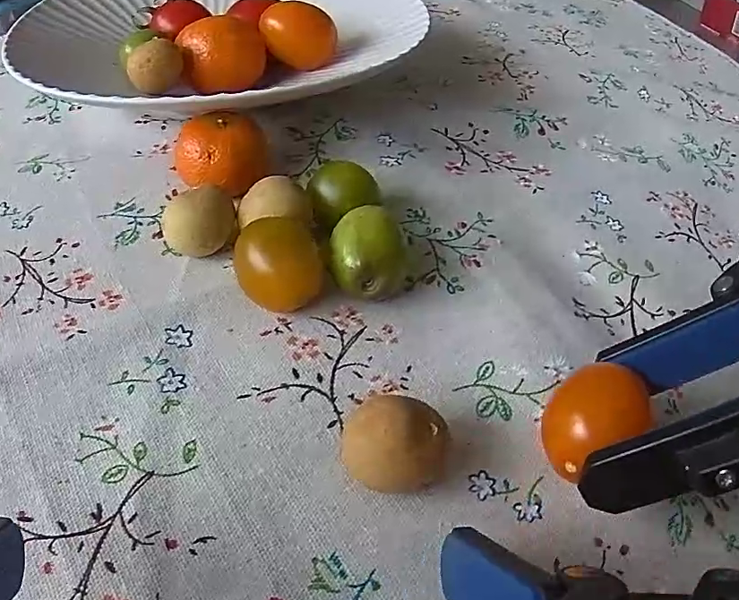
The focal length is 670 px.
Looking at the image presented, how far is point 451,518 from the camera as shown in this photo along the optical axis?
0.564 ft

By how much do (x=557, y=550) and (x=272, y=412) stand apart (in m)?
0.090

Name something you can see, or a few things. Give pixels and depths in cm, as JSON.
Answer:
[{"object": "white bowl", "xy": [73, 23], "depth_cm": 31.7}]

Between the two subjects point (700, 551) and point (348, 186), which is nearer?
point (700, 551)

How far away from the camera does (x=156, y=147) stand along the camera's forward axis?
0.286m

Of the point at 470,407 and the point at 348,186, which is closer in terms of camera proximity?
the point at 470,407

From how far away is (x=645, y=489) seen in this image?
0.478 ft

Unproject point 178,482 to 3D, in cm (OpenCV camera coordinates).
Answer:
(-5.1, 4.9, 16.9)

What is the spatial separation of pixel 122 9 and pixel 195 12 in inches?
2.47

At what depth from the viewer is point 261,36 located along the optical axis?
0.962ft

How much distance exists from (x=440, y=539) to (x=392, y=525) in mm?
13

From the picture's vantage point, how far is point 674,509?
17.7cm

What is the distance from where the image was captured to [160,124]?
0.299m

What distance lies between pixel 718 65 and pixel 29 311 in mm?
514

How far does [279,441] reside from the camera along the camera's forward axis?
7.19 inches

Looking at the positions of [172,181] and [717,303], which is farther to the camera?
[172,181]

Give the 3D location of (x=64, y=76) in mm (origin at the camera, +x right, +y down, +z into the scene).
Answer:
(-135, -107, 274)

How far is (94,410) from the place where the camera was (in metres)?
0.183
